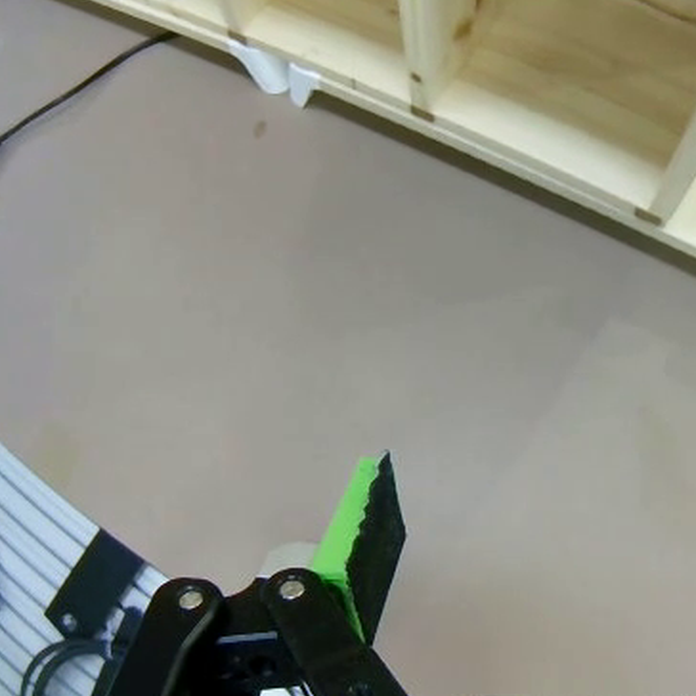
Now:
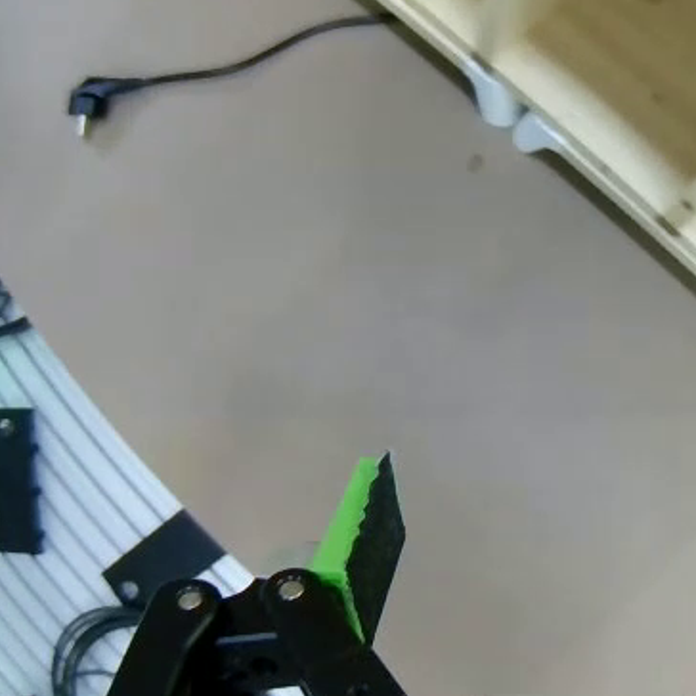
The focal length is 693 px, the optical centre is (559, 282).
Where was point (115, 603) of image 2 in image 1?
[60, 639]
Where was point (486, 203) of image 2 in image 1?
[274, 157]
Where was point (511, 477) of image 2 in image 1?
[338, 391]
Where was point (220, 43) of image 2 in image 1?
[49, 104]
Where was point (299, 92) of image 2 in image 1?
[112, 120]
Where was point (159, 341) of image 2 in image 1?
[27, 353]
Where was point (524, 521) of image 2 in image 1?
[361, 431]
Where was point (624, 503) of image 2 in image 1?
[459, 392]
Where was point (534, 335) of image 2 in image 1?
[335, 255]
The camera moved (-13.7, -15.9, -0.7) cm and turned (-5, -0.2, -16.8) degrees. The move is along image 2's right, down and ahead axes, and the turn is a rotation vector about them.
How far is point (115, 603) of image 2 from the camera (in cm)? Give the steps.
Match in image 1: (60, 639)
Lens distortion: too large to triangulate
Estimated depth ≈ 52.5 cm
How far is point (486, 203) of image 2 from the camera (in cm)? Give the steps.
Match in image 1: (274, 157)
Lens distortion: too large to triangulate
Estimated depth ≈ 55.3 cm
